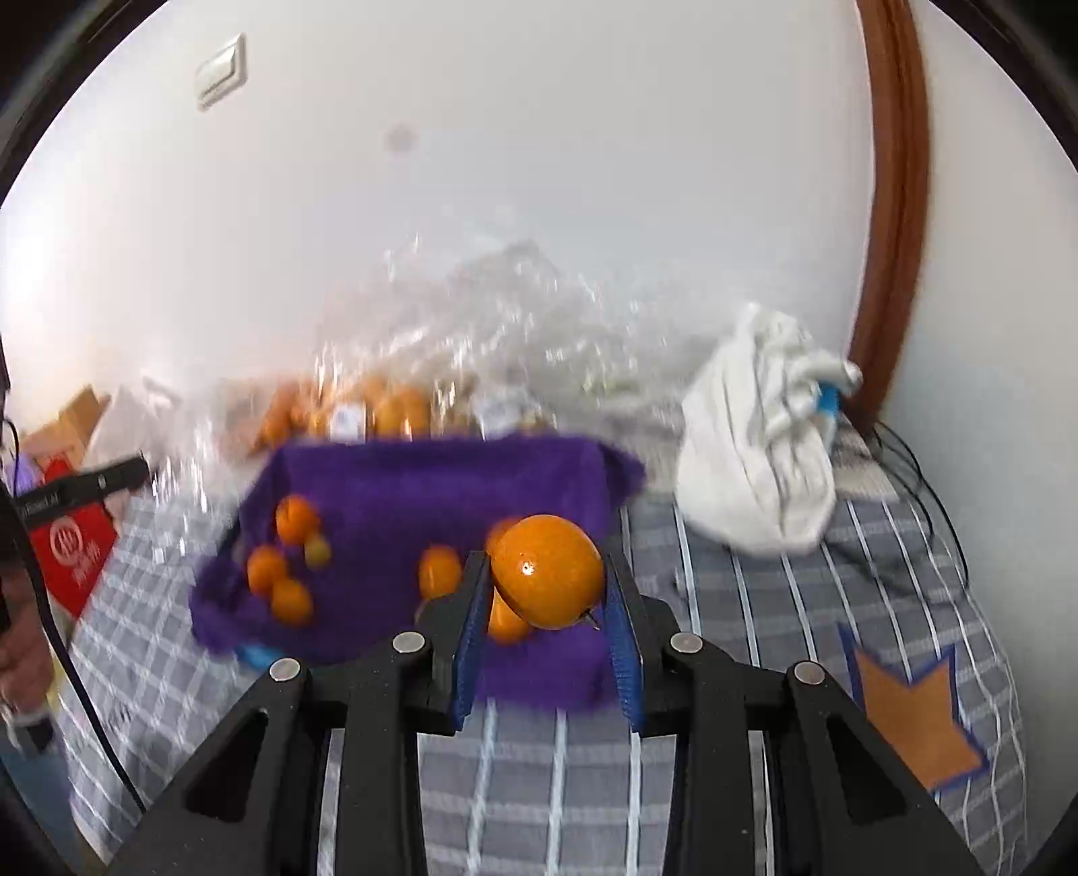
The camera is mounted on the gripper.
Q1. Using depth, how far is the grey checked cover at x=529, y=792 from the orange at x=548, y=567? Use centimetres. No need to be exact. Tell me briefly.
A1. Looks like 17 centimetres.

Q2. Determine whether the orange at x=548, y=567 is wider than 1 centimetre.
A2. Yep

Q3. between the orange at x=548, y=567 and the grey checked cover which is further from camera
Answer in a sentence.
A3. The grey checked cover is the farther one.

